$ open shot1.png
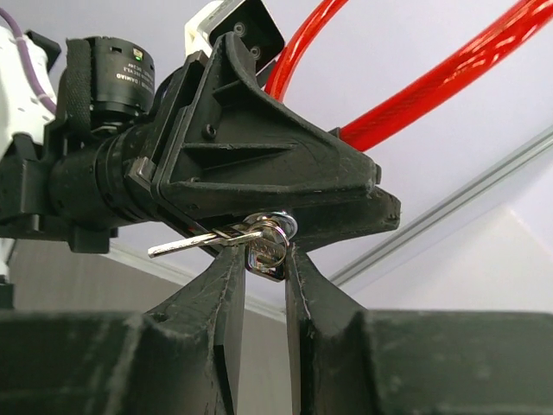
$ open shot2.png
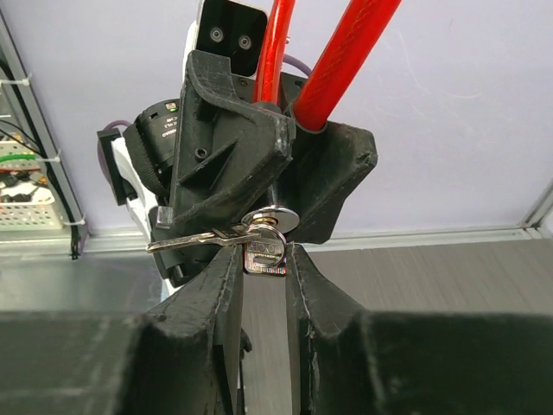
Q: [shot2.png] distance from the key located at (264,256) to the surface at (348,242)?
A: Around 0.667 metres, point to point.
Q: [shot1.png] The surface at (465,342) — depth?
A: That's 0.033 metres.
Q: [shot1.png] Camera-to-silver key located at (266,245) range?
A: Its depth is about 0.143 metres.
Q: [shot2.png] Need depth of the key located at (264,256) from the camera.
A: I'd estimate 0.146 metres.
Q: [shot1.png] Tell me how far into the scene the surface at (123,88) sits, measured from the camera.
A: That's 0.236 metres.
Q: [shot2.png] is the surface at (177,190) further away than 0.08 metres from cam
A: Yes.
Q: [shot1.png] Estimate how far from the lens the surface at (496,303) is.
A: The surface at (496,303) sits about 0.755 metres away.
